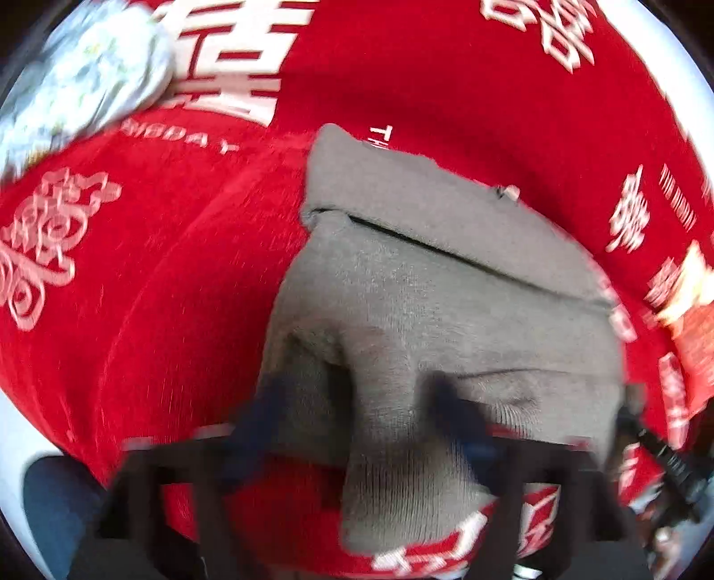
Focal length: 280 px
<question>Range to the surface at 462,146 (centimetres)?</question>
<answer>36.3 centimetres</answer>
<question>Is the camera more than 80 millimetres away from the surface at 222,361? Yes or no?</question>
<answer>yes</answer>
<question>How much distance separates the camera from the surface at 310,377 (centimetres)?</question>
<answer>13.7 centimetres</answer>
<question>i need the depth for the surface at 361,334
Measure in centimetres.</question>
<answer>14.4 centimetres</answer>
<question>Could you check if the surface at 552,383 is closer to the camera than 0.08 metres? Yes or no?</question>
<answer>no</answer>
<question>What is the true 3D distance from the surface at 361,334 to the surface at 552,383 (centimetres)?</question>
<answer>16.8 centimetres</answer>
